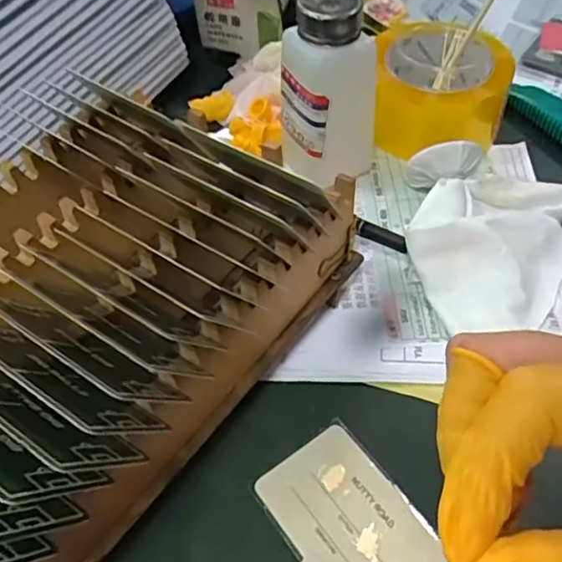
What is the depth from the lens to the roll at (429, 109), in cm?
45.9
